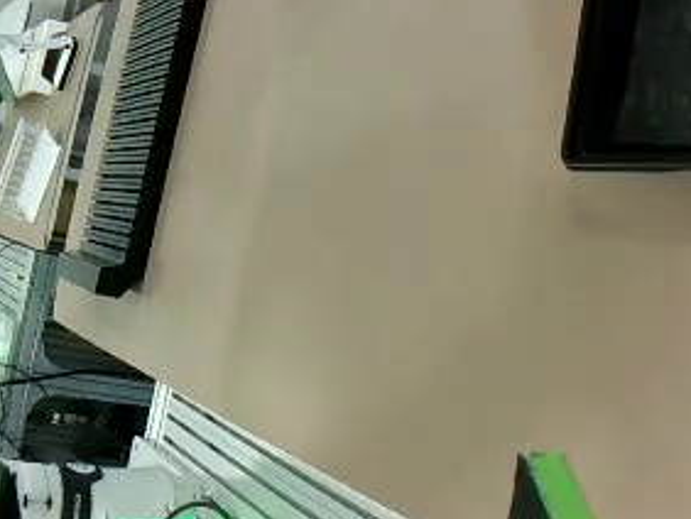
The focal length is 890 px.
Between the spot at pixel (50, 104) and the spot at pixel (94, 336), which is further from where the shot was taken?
spot at pixel (50, 104)
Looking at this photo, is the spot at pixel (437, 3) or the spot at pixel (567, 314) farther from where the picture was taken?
spot at pixel (437, 3)
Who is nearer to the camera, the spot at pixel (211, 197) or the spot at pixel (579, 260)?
spot at pixel (579, 260)
